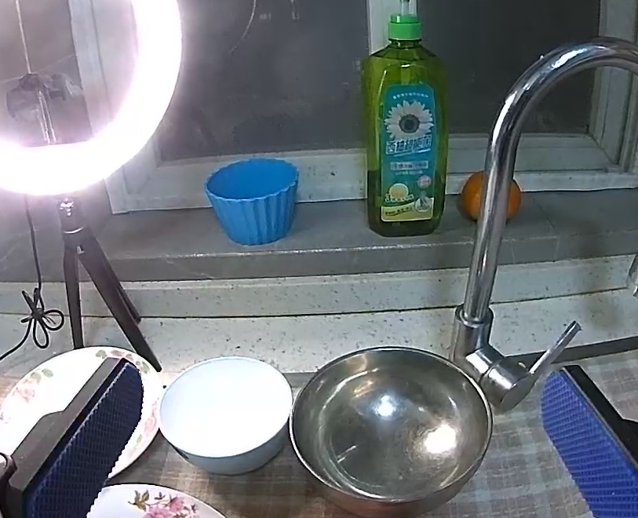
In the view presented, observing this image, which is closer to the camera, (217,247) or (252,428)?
(252,428)

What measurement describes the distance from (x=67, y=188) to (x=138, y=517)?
29.3 centimetres

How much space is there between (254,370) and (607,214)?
500mm

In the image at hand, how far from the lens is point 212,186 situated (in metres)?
0.572

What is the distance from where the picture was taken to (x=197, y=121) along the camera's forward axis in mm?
606

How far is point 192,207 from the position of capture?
0.655 m

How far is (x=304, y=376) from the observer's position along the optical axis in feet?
1.649

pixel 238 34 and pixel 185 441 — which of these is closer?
pixel 185 441

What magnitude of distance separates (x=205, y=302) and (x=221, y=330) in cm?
4.1

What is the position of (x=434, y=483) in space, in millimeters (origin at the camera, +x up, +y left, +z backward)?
(-166, -82, -321)

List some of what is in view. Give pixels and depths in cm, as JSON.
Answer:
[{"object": "white bowl", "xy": [227, 412], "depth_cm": 38.4}, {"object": "larger steel bowl", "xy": [391, 430], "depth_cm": 36.9}]

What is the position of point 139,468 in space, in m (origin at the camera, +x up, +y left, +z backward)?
(-0.186, 0.159, -0.379)

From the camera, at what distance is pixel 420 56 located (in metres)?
0.461

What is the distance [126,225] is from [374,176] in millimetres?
346

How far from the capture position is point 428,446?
0.350m

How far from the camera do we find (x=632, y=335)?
0.495 m

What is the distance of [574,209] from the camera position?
0.592 meters

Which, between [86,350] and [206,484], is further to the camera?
[86,350]
